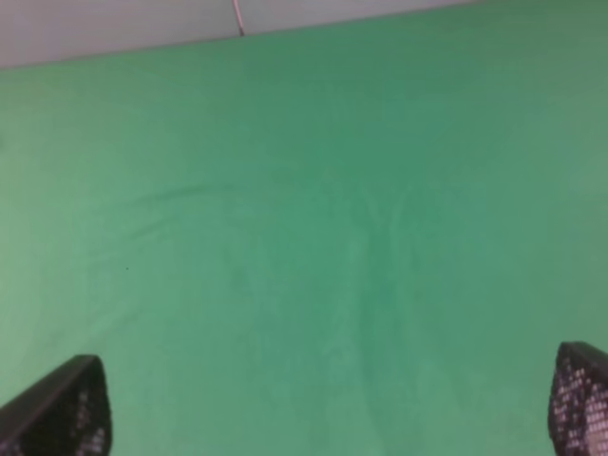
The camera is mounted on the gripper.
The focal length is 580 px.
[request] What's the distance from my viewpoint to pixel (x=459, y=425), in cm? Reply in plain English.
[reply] From the viewpoint of this photo, pixel (x=459, y=425) is 35.8 cm away.
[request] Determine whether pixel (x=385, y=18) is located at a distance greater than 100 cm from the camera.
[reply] no
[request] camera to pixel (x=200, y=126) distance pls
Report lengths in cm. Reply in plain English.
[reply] The photo places pixel (x=200, y=126) at a depth of 57.2 cm.
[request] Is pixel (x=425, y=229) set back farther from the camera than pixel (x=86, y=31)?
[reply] no
